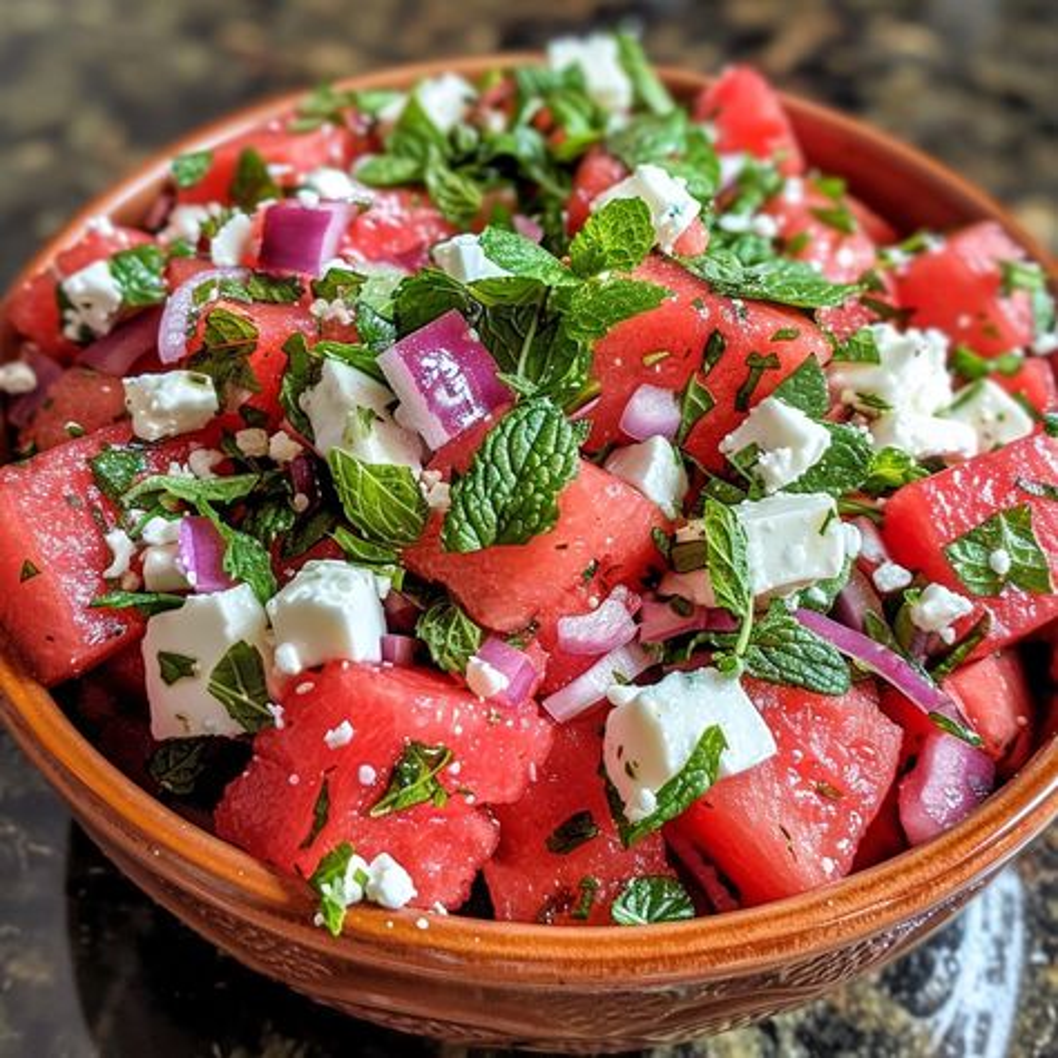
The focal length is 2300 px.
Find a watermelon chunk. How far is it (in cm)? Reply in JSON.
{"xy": [369, 771], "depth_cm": 31.7}
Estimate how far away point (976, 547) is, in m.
0.348
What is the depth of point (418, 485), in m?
0.336
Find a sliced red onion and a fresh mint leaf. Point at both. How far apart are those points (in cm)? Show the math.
Sliced red onion: pixel (443, 380), depth ≈ 33.8 cm
Fresh mint leaf: pixel (514, 481), depth ≈ 32.5 cm
Gap in the image plane ≈ 1.8 cm
Depth gap = 33.8 − 32.5 = 1.3 cm
Total distance = √(gap in the image plane² + depth gap²) = √(1.8² + 1.3²) = 2.2 cm
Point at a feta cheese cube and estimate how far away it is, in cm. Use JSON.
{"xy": [677, 733], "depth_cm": 32.0}
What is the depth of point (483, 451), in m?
0.330
